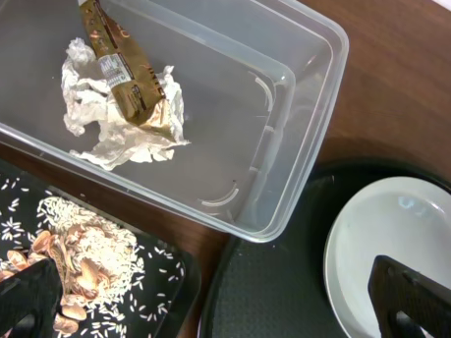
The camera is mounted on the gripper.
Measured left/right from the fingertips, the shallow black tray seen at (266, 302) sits 4.7 cm right.
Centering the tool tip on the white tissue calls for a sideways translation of 7.3 cm left.
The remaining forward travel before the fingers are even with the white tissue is 17.2 cm.
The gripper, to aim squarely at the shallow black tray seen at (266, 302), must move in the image down.
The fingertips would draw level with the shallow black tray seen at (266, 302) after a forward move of 14.6 cm.
